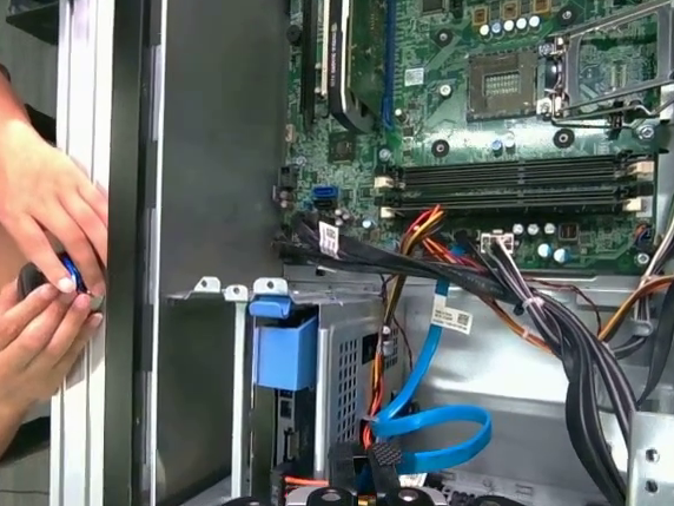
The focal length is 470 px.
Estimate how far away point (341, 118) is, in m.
0.280
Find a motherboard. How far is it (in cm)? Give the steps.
Location: (506, 111)
Edge pixels: (287, 120), (662, 137)
Apparent size = sqrt((662 - 287)^2 + (137 - 120)^2) = 375 px
Actual size ≈ 24.5 cm
Distance = focal length * actual size / apparent size = 470 * 24.5 / 375 = 30.7 cm
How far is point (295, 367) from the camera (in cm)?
19.9
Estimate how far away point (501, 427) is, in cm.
31.3
